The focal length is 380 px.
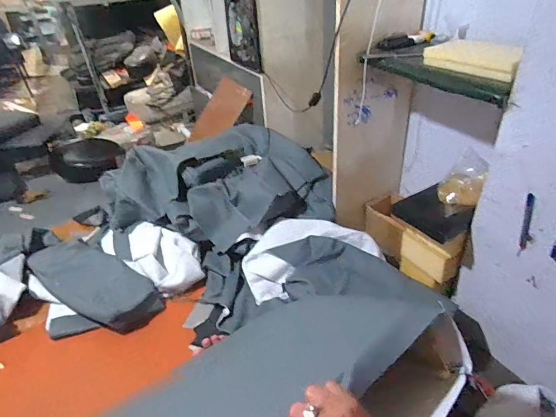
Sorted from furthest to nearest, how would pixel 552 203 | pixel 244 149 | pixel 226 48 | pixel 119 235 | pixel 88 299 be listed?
pixel 226 48
pixel 244 149
pixel 119 235
pixel 88 299
pixel 552 203

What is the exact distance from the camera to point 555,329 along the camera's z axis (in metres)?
0.770

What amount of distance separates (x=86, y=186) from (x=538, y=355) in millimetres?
1807

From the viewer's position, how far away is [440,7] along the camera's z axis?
967 millimetres

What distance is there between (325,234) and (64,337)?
2.681ft

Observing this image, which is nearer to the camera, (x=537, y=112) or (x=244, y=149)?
(x=537, y=112)

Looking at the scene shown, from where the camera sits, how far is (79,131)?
2130mm

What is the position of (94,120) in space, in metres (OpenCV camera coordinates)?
(-1.058, -0.512, 2.219)

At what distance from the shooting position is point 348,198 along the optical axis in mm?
1192

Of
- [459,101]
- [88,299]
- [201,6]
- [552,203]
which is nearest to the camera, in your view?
[552,203]

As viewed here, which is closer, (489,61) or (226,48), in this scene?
(489,61)

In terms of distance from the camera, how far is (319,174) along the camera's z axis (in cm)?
125.9

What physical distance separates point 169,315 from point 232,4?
112.2 cm

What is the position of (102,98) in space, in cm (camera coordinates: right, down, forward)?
(-100.5, -63.0, 220.0)

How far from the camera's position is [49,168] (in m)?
1.818

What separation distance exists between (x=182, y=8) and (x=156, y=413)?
188.7 cm

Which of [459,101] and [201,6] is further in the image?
[201,6]

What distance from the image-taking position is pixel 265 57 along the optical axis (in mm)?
1370

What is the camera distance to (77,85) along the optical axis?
218.8 centimetres

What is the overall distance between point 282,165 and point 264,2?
21.80 inches

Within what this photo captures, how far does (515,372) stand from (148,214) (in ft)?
3.680

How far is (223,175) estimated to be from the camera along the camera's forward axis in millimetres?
1279

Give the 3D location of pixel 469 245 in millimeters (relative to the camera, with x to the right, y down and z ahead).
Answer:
(458, 88, 877)
